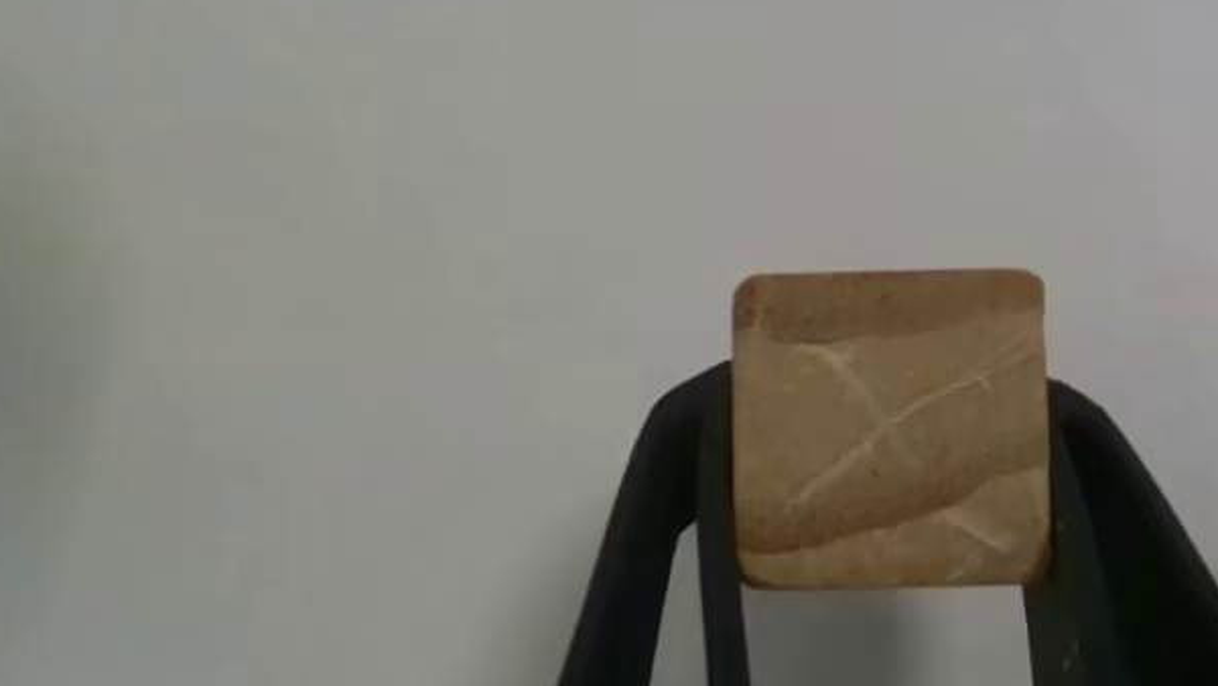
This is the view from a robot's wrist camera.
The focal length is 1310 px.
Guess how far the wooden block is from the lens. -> 10.7 cm
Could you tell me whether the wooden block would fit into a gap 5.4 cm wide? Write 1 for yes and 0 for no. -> 1
